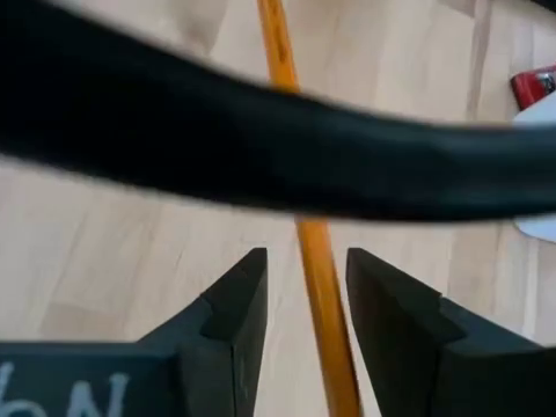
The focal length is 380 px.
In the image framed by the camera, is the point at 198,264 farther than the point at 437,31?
No

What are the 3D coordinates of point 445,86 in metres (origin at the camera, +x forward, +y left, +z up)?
(0.369, -0.162, 0.119)

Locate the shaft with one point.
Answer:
[315,291]

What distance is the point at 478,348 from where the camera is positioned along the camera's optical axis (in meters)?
0.060

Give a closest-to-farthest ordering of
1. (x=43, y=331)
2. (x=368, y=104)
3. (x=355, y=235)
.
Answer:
(x=43, y=331) → (x=355, y=235) → (x=368, y=104)

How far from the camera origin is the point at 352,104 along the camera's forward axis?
1.076 feet

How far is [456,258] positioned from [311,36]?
0.758ft

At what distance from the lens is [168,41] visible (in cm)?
28.4

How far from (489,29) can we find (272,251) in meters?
0.348

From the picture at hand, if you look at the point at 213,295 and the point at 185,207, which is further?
the point at 185,207

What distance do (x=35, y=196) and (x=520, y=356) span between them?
0.860ft

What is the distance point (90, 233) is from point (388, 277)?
209mm

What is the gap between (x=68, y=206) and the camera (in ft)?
0.778

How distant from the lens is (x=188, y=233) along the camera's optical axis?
259mm

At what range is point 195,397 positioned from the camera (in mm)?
46

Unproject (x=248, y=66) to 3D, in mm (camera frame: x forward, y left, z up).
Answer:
(302, 24, 115)

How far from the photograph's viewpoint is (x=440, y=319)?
70mm

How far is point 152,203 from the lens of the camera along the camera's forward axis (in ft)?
0.837
